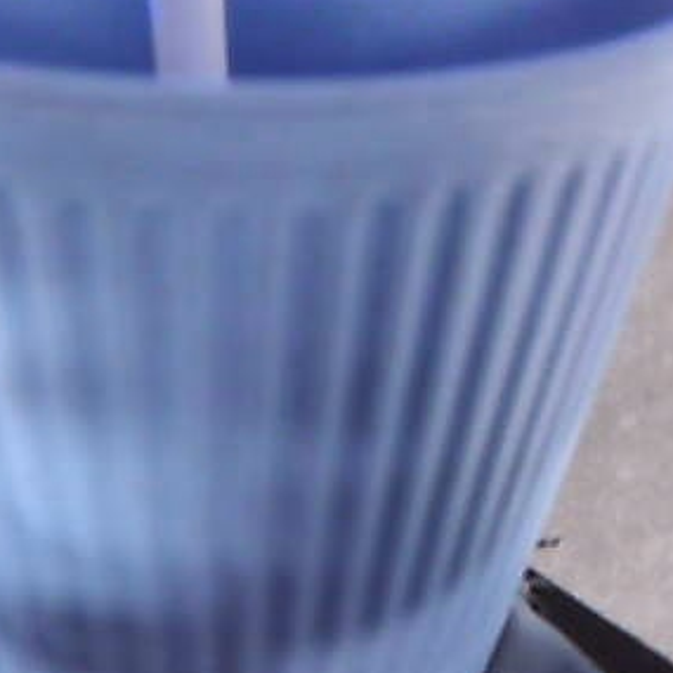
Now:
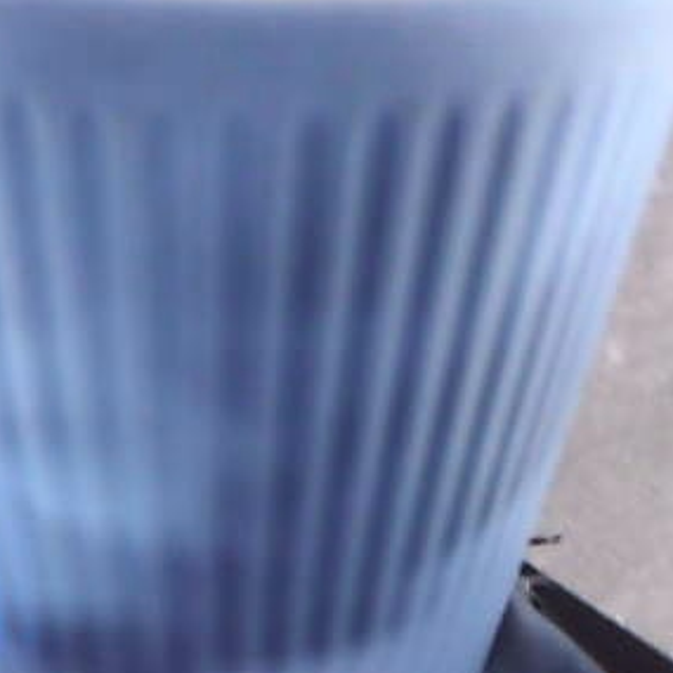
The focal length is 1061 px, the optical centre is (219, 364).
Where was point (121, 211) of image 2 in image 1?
moved
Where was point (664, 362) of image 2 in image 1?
out of view
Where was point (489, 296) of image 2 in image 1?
moved
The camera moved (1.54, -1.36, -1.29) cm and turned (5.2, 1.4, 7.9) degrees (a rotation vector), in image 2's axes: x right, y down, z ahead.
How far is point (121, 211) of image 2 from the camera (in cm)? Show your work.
In image 1: it moved, so can't triangulate
Depth ≈ 6.0 cm
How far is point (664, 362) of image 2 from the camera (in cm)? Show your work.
In image 1: out of view, so can't triangulate
Depth ≈ 28.0 cm
